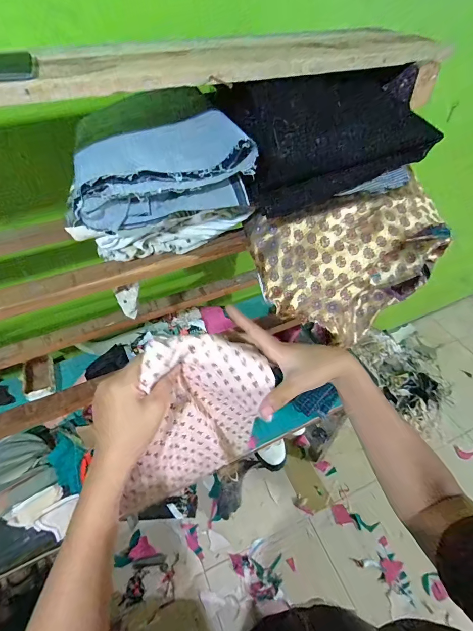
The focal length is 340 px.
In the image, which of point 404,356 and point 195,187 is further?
point 404,356

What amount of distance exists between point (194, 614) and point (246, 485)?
387 millimetres

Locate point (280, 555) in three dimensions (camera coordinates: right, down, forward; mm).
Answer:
(143, 786, 1104)

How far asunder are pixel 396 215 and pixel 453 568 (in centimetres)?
41.1

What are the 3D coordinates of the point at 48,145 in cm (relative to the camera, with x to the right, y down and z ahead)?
(-38.5, -34.7, 68.8)

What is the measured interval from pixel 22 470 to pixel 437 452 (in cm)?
145.0

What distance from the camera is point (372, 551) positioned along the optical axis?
110.9cm

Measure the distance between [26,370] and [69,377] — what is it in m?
0.11

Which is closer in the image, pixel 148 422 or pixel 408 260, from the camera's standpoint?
pixel 148 422

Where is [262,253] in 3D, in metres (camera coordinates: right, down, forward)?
(0.037, -0.090, 0.484)

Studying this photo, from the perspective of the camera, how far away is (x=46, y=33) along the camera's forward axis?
758 mm

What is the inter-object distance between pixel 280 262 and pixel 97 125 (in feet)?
1.06

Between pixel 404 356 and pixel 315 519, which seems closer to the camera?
pixel 315 519

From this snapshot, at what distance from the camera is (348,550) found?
3.671 feet

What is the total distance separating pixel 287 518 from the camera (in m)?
1.18

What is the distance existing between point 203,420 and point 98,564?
0.532ft

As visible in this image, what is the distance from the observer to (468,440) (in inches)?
53.31

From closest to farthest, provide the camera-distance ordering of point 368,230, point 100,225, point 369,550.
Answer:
point 100,225, point 368,230, point 369,550

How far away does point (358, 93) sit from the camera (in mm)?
451

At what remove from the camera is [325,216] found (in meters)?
0.47

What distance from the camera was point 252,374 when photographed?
1.152 feet

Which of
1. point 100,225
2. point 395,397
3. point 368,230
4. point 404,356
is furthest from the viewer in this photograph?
point 404,356

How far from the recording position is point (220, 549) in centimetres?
111.1
